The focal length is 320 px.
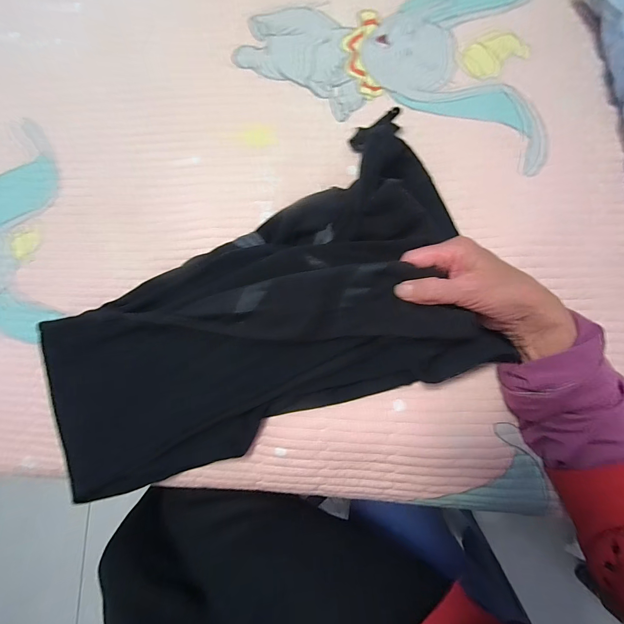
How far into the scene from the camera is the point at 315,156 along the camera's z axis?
35.4cm

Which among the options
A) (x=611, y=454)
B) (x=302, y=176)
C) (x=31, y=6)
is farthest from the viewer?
(x=31, y=6)

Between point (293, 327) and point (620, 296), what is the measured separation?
0.319 m

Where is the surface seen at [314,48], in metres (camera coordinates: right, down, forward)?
(0.003, -0.302, 0.368)

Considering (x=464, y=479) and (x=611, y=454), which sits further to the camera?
(x=464, y=479)

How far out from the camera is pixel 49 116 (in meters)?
0.389

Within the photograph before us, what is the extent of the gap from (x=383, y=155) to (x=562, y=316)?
20.4 centimetres

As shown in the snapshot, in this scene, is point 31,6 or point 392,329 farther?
point 31,6

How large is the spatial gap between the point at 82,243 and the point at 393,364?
371 millimetres

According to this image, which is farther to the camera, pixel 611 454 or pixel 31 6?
pixel 31 6

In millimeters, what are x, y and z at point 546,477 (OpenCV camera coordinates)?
(216, 153, 297)

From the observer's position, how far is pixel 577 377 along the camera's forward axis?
245 millimetres

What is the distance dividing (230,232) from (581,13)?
43.7 centimetres

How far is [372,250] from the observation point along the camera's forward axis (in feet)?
1.049

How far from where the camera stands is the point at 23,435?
350 mm

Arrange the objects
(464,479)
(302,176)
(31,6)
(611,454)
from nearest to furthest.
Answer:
(611,454)
(464,479)
(302,176)
(31,6)

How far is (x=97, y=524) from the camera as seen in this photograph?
0.841 m

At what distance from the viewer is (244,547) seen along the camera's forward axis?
341mm

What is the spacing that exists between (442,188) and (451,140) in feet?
0.182

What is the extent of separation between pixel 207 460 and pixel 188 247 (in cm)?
22.2

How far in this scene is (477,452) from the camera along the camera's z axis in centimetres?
29.0

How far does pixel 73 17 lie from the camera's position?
0.407 meters

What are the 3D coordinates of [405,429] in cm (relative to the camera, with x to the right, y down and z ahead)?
(8.6, 10.9, 29.6)
